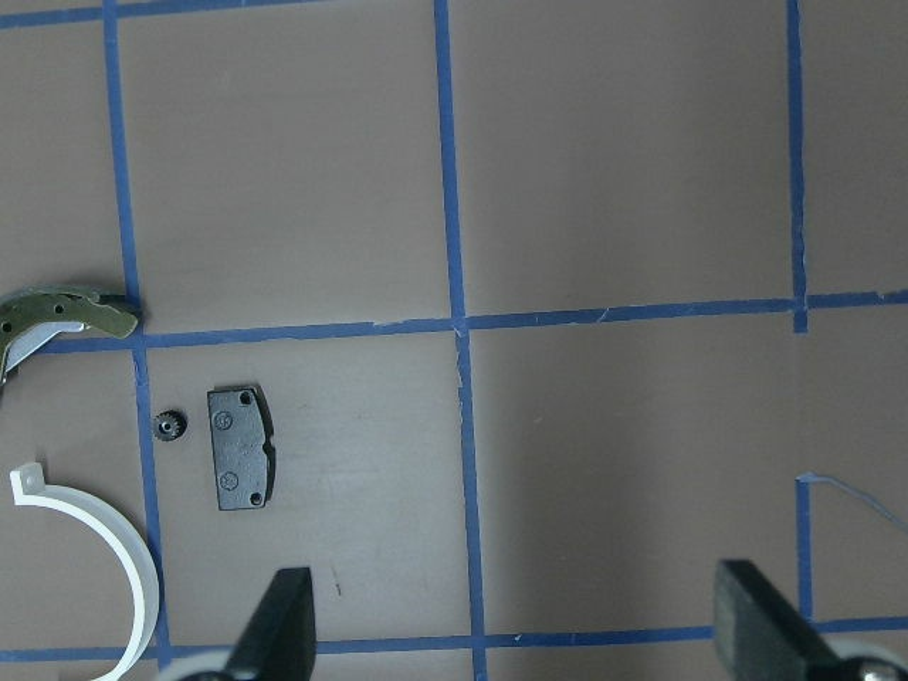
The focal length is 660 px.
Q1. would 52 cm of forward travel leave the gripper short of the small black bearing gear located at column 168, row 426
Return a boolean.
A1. false

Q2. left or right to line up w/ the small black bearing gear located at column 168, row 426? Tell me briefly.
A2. The answer is left.

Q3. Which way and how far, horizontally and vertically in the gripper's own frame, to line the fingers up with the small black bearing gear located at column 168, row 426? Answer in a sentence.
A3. It's 22.9 cm left and 4.1 cm down in the gripper's frame.

